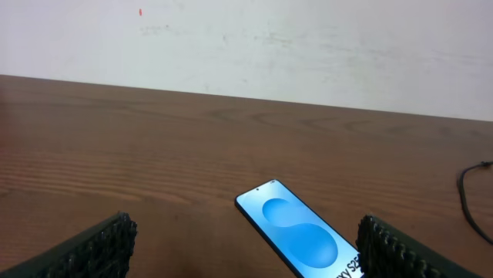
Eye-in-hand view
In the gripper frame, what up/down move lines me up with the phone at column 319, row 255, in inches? down: 6
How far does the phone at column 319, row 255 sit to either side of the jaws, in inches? right: 3
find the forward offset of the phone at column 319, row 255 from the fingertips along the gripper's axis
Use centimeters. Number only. 11
